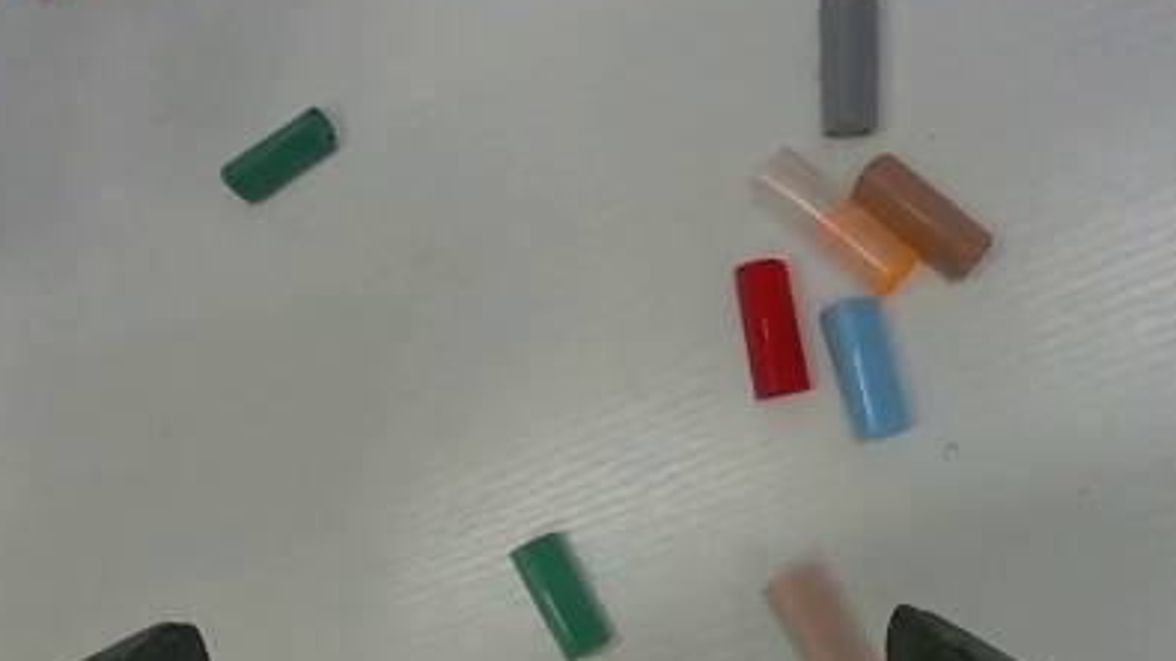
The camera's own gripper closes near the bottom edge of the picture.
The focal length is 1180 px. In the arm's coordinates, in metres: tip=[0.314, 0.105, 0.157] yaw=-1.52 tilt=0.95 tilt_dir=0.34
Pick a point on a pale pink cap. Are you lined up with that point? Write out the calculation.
Pale pink cap: pixel (817, 629)
Spot straight below the gripper: (776, 586)
Error right in the image ≈ 0.010 m
Error up in the image ≈ -0.009 m
Image right, in the arm's axes = (cos(yaw), sin(yaw)) = (cos(-1.52), sin(-1.52)) = (0.051, -0.999)
Image up, in the arm's axes = (-sin(yaw), cos(yaw)) = (0.999, 0.051)
Move = error right × image right + error up × image up = 0.010 × (0.051, -0.999) + (-0.009) × (0.999, 0.051) = (-0.008, -0.010) m
Target = tip + move = (0.314, 0.105) + (-0.008, -0.010) = (0.306, 0.095) m
Length of the move = √((-0.008)² + (-0.010)²) = 0.013 m
Lined up (within 0.02 m)? 0.013 < 0.02, so yes
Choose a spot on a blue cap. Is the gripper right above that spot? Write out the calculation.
Blue cap: pixel (867, 367)
Spot straight below the gripper: (776, 586)
Error right in the image ≈ 0.022 m
Error up in the image ≈ 0.048 m
Image right, in the arm's axes = (cos(yaw), sin(yaw)) = (cos(-1.52), sin(-1.52)) = (0.051, -0.999)
Image up, in the arm's axes = (-sin(yaw), cos(yaw)) = (0.999, 0.051)
Move = error right × image right + error up × image up = 0.022 × (0.051, -0.999) + 0.048 × (0.999, 0.051) = (0.049, -0.020) m
Target = tip + move = (0.314, 0.105) + (0.049, -0.020) = (0.363, 0.085) m
Length of the move = √(0.049² + (-0.020)²) = 0.053 m
Lined up (within 0.02 m)? 0.053 ≥ 0.02, so no
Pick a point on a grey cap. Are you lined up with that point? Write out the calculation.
Grey cap: pixel (847, 61)
Spot straight below the gripper: (776, 586)
Error right in the image ≈ 0.020 m
Error up in the image ≈ 0.114 m
Image right, in the arm's axes = (cos(yaw), sin(yaw)) = (cos(-1.52), sin(-1.52)) = (0.051, -0.999)
Image up, in the arm's axes = (-sin(yaw), cos(yaw)) = (0.999, 0.051)
Move = error right × image right + error up × image up = 0.020 × (0.051, -0.999) + 0.114 × (0.999, 0.051) = (0.115, -0.014) m
Target = tip + move = (0.314, 0.105) + (0.115, -0.014) = (0.429, 0.091) m
Length of the move = √(0.115² + (-0.014)²) = 0.116 m
Lined up (within 0.02 m)? 0.116 ≥ 0.02, so no
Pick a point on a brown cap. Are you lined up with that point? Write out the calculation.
Brown cap: pixel (927, 215)
Spot straight below the gripper: (776, 586)
Error right in the image ≈ 0.036 m
Error up in the image ≈ 0.079 m
Image right, in the arm's axes = (cos(yaw), sin(yaw)) = (cos(-1.52), sin(-1.52)) = (0.051, -0.999)
Image up, in the arm's axes = (-sin(yaw), cos(yaw)) = (0.999, 0.051)
Move = error right × image right + error up × image up = 0.036 × (0.051, -0.999) + 0.079 × (0.999, 0.051) = (0.081, -0.032) m
Target = tip + move = (0.314, 0.105) + (0.081, -0.032) = (0.395, 0.073) m
Length of the move = √(0.081² + (-0.032)²) = 0.087 m
Lined up (within 0.02 m)? 0.087 ≥ 0.02, so no
